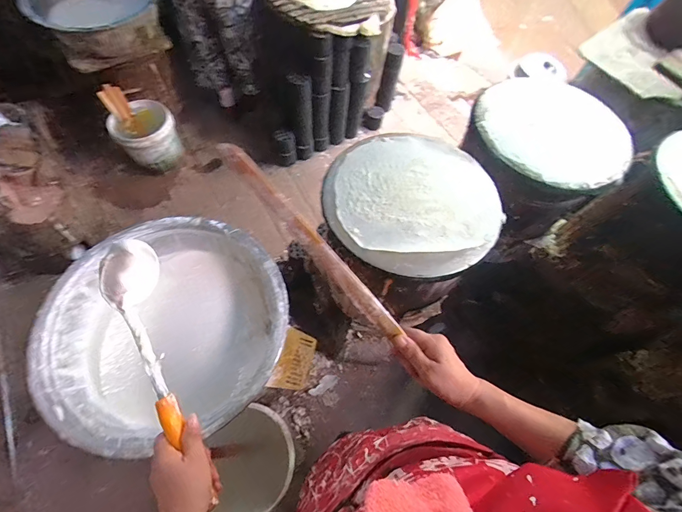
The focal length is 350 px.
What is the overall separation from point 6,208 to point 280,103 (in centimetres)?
124.4

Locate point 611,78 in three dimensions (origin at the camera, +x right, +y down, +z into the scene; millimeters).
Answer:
(852, -559, 1089)

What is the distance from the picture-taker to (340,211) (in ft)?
2.383

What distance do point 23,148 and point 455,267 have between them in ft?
5.189

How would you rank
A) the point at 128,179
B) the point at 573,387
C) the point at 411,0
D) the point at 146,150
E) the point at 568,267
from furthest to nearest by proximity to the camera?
the point at 411,0 → the point at 128,179 → the point at 146,150 → the point at 573,387 → the point at 568,267

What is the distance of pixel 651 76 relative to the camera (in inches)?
40.94

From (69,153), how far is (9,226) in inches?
29.16

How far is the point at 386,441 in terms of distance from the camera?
22.60 inches

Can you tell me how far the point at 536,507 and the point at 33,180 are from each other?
5.705ft

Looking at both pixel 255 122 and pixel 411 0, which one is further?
pixel 411 0

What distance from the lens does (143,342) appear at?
1.577ft

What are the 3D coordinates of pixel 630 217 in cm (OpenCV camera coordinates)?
(80.9, -10.7, 96.7)

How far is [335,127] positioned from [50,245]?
1410 mm

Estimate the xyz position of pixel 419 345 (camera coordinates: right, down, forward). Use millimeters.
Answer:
(104, 119, 460)

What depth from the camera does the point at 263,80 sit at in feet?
5.939

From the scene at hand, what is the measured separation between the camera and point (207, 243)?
2.953 feet

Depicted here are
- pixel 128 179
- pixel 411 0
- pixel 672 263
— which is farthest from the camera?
pixel 411 0

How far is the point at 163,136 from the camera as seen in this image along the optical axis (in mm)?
1670

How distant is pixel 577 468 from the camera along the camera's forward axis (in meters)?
0.362

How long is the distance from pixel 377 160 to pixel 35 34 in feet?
8.105

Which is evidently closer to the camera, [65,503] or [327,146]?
[65,503]

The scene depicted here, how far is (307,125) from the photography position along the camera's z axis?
1818mm

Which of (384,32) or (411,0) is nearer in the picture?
(384,32)
